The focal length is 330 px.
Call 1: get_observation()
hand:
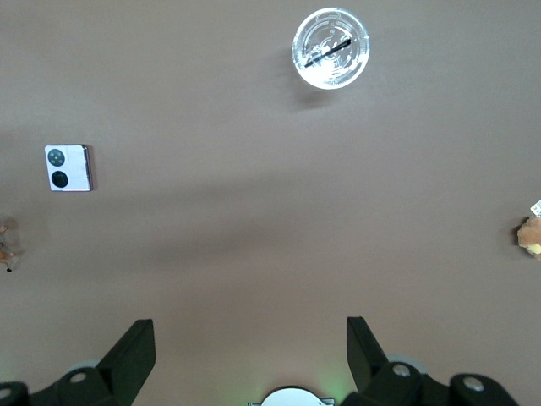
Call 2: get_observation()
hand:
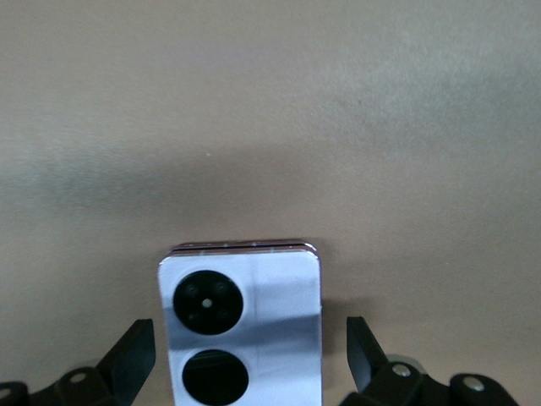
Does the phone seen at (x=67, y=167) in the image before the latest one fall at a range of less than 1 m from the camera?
Yes.
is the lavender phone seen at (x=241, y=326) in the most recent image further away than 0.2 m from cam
No.
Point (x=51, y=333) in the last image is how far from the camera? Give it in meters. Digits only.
0.171
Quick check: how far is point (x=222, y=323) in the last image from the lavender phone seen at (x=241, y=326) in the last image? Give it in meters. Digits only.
0.009
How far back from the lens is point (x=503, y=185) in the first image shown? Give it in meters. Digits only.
0.582
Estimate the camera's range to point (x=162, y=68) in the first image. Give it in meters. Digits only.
0.569
